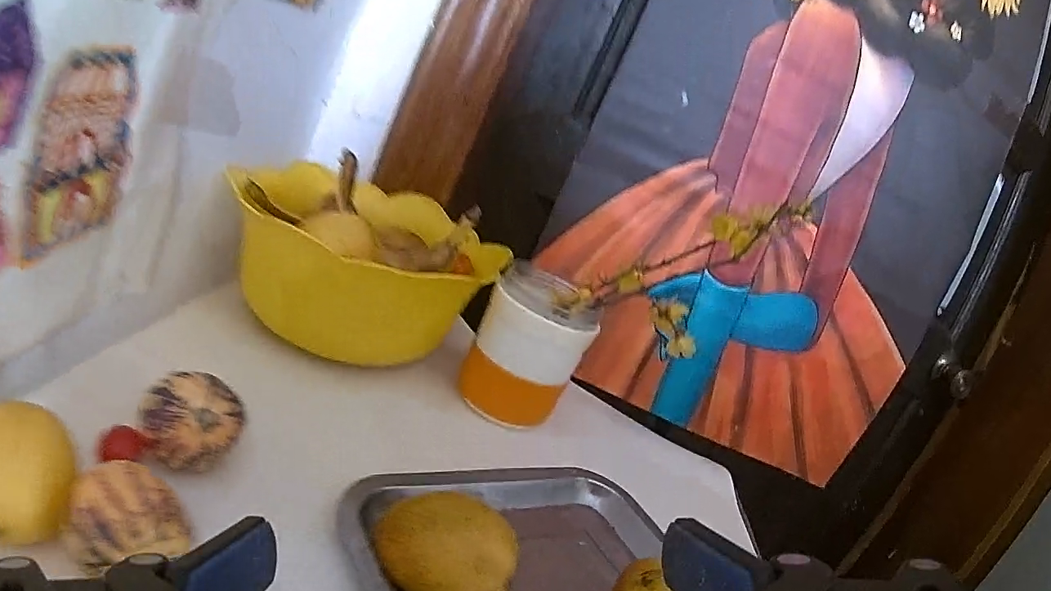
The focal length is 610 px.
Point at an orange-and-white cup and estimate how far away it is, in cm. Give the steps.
Position in the image: (529, 346)
Edges: (484, 416), (563, 280)
Size in the image = sqrt((563 - 484)^2 + (416 - 280)^2) = 157 px
True size: about 11.5 cm
Distance = focal length * true size / size in the image = 610 * 11.5 / 157 = 44.7 cm
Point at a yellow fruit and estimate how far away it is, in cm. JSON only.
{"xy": [12, 482], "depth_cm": 17.7}
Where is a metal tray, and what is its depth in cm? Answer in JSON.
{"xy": [579, 526], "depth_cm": 37.0}
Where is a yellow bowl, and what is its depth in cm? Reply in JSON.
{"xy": [362, 313], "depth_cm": 38.5}
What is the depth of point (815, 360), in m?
0.775
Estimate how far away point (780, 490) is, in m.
0.870
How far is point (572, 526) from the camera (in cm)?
37.0
